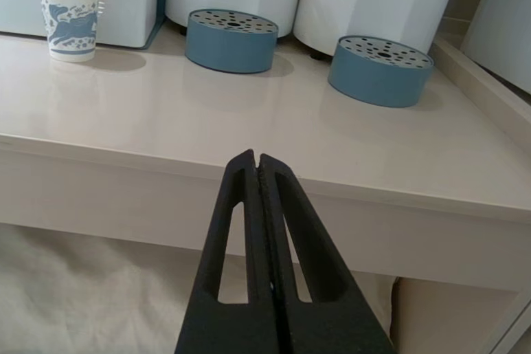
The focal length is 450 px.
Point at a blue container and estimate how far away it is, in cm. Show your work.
Location: (380, 70)
Opposite edges: (332, 60), (425, 83)
Span in pixels = √((425 − 332)² + (83 − 60)²) = 96 px
Real span ≈ 11.3 cm
Distance = focal length × real span / span in pixels = 450 × 11.3 / 96 = 53.0 cm
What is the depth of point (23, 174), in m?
0.399
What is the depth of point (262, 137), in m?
0.431
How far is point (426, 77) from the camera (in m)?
0.539
